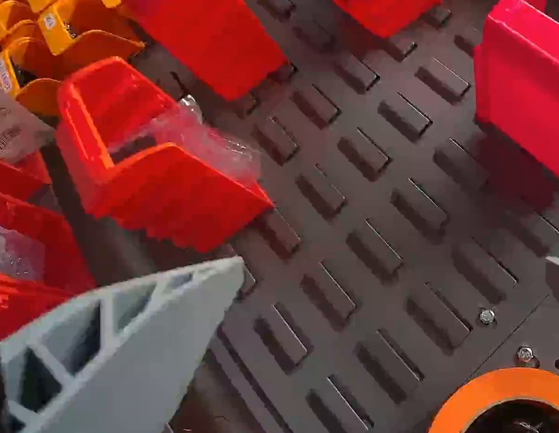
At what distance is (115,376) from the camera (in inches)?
3.09

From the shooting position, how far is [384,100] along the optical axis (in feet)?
1.33

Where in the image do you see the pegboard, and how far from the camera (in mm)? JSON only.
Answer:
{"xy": [453, 265], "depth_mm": 343}

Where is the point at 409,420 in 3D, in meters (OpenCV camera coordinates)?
(0.090, 0.150, 0.328)

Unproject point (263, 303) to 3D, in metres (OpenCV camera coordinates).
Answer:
(-0.014, 0.073, 0.400)

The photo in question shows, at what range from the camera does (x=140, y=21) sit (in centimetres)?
36.4

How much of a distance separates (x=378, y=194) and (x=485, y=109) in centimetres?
11.5

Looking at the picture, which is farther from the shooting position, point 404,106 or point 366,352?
point 404,106

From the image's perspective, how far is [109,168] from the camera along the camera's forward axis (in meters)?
0.29

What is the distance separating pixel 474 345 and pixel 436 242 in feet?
0.27

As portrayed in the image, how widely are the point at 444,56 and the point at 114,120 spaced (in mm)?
292

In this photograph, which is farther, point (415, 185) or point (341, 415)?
point (415, 185)

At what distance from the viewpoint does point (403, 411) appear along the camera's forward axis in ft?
1.09

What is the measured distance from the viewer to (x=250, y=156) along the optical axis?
405mm

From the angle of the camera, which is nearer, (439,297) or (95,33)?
(439,297)

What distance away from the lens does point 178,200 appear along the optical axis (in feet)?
1.12

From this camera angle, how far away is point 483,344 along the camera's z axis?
31.9 cm
